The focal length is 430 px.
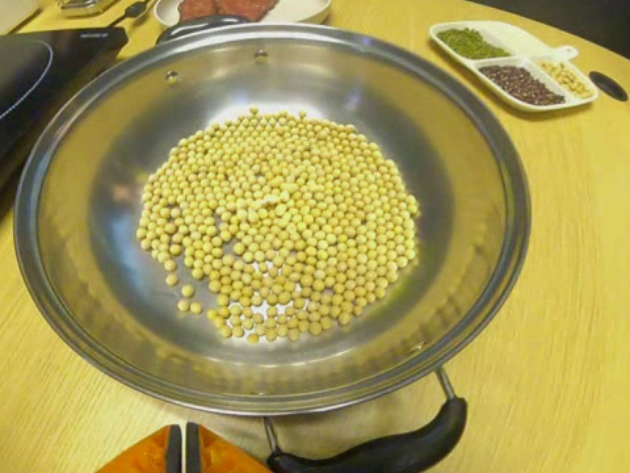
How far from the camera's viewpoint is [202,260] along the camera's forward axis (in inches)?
9.27

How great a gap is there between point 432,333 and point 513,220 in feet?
0.242

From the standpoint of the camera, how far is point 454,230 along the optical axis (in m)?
0.232

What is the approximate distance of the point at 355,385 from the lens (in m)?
0.150

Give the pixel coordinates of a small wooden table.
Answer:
(604,326)

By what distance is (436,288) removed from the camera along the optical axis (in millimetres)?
215

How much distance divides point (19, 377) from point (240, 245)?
0.553 ft

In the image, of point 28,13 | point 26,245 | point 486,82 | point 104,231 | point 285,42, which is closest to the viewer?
point 26,245

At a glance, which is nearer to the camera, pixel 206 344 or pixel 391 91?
pixel 206 344

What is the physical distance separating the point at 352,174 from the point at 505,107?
0.202 m

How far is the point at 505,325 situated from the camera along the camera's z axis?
0.784ft

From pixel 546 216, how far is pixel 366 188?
14.9cm

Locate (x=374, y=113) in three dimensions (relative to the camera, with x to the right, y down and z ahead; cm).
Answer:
(4.6, -9.6, 28.6)

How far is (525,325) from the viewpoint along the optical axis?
239 mm

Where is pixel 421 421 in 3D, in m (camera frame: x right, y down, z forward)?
(0.065, 0.109, 0.205)

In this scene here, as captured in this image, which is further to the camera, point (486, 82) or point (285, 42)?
point (486, 82)

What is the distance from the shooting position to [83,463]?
0.173 m

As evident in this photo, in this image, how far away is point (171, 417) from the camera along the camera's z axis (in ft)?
0.644
